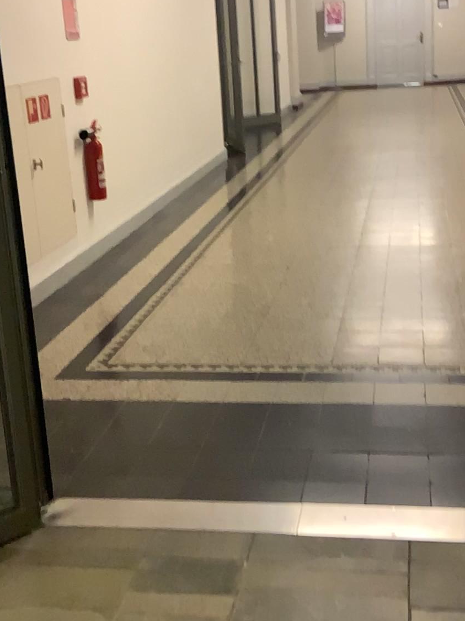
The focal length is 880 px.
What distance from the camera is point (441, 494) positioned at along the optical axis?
9.46ft

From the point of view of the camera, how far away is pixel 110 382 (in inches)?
157

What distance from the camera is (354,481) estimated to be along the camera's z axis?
2996mm

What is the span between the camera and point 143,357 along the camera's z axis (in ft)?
13.9

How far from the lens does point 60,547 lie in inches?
108

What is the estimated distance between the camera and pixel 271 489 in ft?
9.76

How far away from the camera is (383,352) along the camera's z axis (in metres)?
4.10

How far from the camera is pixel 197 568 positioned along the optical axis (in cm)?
262

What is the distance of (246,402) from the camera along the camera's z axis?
369 centimetres
